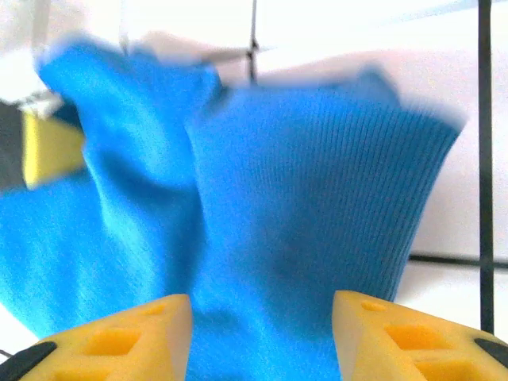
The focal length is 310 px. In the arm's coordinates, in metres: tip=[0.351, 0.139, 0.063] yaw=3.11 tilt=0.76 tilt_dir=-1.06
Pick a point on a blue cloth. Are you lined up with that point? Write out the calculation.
Blue cloth: pixel (302, 198)
Where the gripper would land if lowered vertically: (292, 296)
Error right in the image ≈ 0.007 m
Error up in the image ≈ 0.035 m
Image right, in the arm's axes = (cos(yaw), sin(yaw)) = (cos(3.11), sin(3.11)) = (-1.000, 0.032)
Image up, in the arm's axes = (-sin(yaw), cos(yaw)) = (-0.032, -1.000)
Move = error right × image right + error up × image up = 0.007 × (-1.000, 0.032) + 0.035 × (-0.032, -1.000) = (-0.008, -0.035) m
Target = tip + move = (0.351, 0.139) + (-0.008, -0.035) = (0.343, 0.104) m
Length of the move = √((-0.008)² + (-0.035)²) = 0.036 m
Lined up (within 0.02 m)? 0.036 ≥ 0.02, so no
